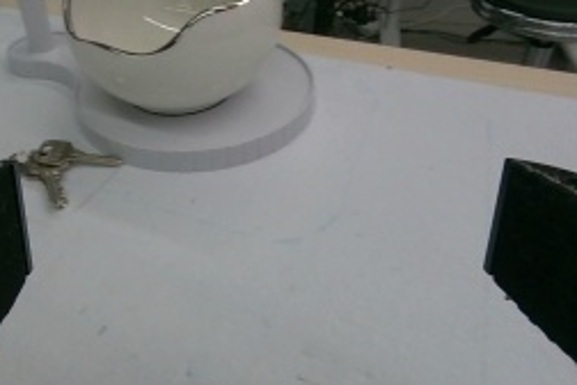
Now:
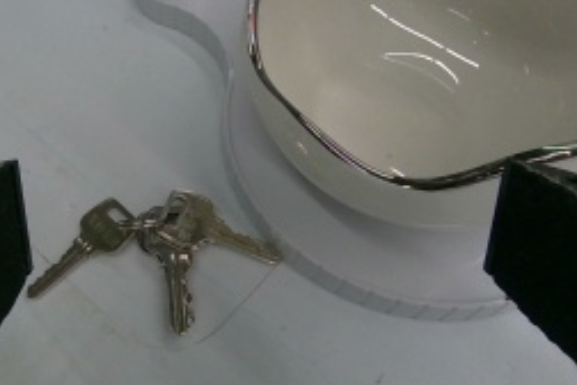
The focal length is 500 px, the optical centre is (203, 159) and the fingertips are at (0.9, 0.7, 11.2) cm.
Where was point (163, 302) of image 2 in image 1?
[45, 199]
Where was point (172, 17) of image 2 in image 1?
[35, 69]
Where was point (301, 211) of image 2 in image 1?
[127, 129]
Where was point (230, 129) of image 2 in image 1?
[79, 108]
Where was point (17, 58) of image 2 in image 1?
out of view
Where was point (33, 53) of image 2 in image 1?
out of view
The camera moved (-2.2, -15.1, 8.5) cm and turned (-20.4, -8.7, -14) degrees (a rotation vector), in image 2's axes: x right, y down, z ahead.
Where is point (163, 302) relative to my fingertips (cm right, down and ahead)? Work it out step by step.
Same point in image 1: (45, 199)
Lens distortion: small
Corrected for the turn = (45, 199) rotated by (20.4, 8.7, 14) degrees = (137, -11)
Disparity in y = -11 - 302 = -313 px
Pixels from centre = -11 - 159 = -170 px
Depth = (focal length · move down - pixels from centre · move ahead) / disparity = (500 · (-15.1) - (-170) · 8.5) / (-313) = (-7550 - (-1445)) / (-313) = -6105 / (-313) = 19.5 cm
Right of the camera = (x - centre x) · depth / focal length = (163 - 203) · 19.5 / 500 = -1.6 cm
Down from the camera = (y - centre y) · depth / focal length = (302 - 159) · 19.5 / 500 = 5.6 cm
Offset = (right, down, depth) - fingertips = (-1.6, 5.6, 19.5) - (0.9, 0.7, 11.2) = (-2.5, 4.9, 8.3) cm
Is that point where the fingertips would close? no
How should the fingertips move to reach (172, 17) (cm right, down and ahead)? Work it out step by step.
Same point in image 1: (35, 69)
Lens distortion: small
Corrected for the turn = (35, 69) rotated by (20.4, 8.7, 14) degrees = (150, -163)
Disparity in y = -163 - 17 = -180 px
Pixels from centre = -163 - 159 = -322 px
Depth = (focal length · move down - pixels from centre · move ahead) / disparity = (500 · (-15.1) - (-322) · 8.5) / (-180) = (-7550 - (-2737)) / (-180) = -4813 / (-180) = 26.7 cm
Right of the camera = (x - centre x) · depth / focal length = (172 - 203) · 26.7 / 500 = -1.7 cm
Down from the camera = (y - centre y) · depth / focal length = (17 - 159) · 26.7 / 500 = -7.6 cm
Offset = (right, down, depth) - fingertips = (-1.7, -7.6, 26.7) - (0.9, 0.7, 11.2) = (-2.6, -8.3, 15.5) cm
Is that point where the fingertips would close? no
